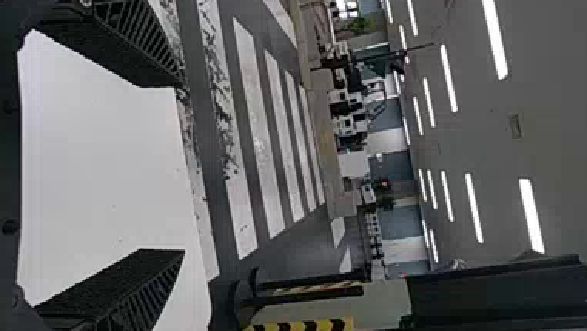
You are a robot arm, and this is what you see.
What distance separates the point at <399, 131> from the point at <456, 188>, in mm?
Somewhere around 6444 millimetres.

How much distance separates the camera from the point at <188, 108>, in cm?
The depth is 223.7 centimetres.

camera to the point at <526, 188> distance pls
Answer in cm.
Depth: 362.7 centimetres.

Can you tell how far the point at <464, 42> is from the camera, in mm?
4913 millimetres or so.

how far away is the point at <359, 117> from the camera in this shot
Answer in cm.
Roughly 988.7 centimetres.

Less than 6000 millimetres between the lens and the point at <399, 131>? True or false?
False.

